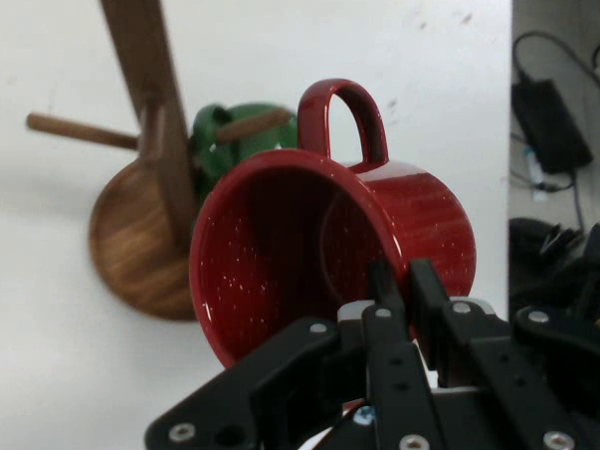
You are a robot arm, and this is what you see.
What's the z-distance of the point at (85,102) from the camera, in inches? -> That's 18.2 in.
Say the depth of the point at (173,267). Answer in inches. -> I'd estimate 16.0 in.
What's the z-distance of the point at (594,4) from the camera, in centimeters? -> Roughly 118.6 cm.
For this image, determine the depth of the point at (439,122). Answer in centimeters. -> Depth: 49.9 cm.
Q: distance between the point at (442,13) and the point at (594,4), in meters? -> Around 0.816 m, point to point.
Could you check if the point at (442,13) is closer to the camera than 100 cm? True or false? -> True.
